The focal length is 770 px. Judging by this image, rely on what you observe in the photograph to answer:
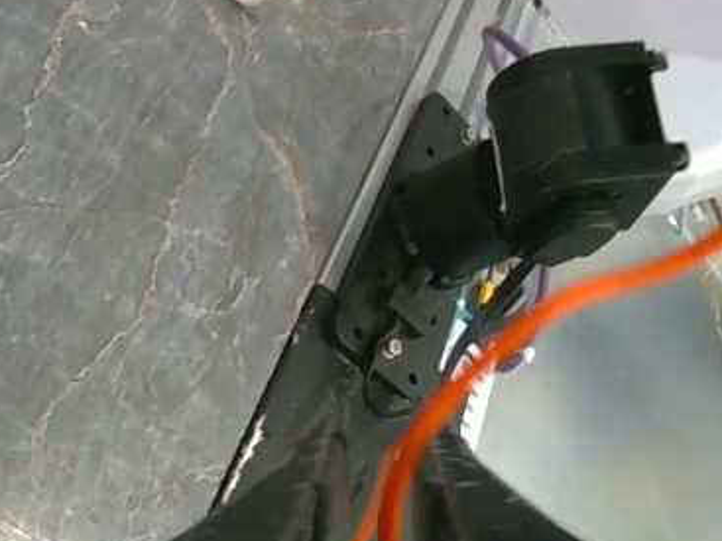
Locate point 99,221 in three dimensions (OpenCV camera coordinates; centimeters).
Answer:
(-10.4, -1.9, 31.4)

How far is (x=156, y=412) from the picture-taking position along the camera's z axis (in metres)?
0.303

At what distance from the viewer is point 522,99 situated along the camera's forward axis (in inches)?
13.36

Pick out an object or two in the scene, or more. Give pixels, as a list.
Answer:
- orange cable (565, 298)

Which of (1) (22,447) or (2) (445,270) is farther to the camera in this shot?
(2) (445,270)

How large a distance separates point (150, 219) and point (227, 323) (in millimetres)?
55

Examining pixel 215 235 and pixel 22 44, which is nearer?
pixel 22 44

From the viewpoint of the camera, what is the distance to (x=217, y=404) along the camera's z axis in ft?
1.058

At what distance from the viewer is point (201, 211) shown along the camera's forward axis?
1.146 feet

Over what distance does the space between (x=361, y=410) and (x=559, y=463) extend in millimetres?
162

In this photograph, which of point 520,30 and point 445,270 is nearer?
point 445,270

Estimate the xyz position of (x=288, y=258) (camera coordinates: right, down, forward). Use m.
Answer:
(-0.035, -0.005, 0.375)

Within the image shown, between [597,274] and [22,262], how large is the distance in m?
0.410

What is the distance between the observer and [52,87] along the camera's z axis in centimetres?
32.0

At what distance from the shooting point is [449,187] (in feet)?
1.288

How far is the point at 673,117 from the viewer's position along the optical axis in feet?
1.085

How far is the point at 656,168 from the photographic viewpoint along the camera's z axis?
12.53 inches

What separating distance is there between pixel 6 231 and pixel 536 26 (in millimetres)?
474
